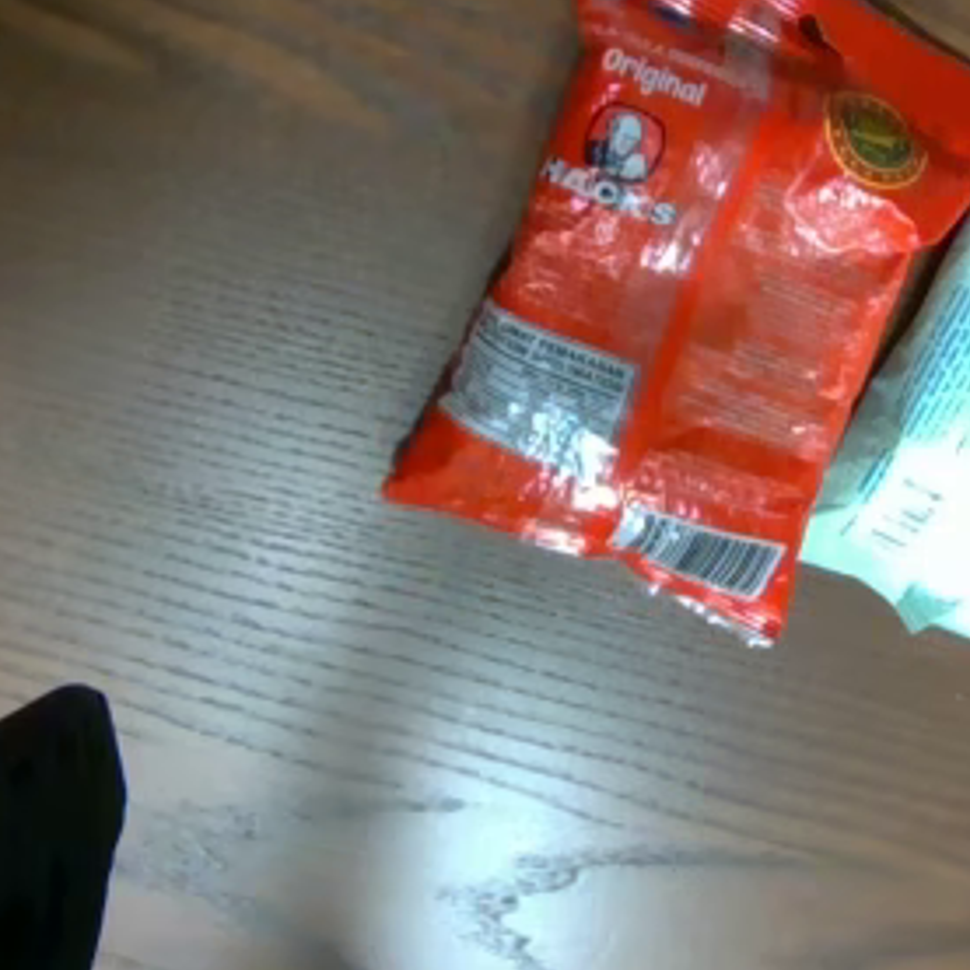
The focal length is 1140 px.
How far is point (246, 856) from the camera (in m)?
0.33
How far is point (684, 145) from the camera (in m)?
0.26
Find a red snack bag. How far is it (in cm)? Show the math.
Position in the image: (775, 145)
Edges: (536, 186), (882, 319)
Size in pixels = √((882 − 536)² + (319 − 186)²) = 371 px
Actual size ≈ 8.8 cm
Depth = focal length × actual size / size in pixels = 1140 × 8.8 / 371 = 27.0 cm
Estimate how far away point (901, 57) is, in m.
0.28
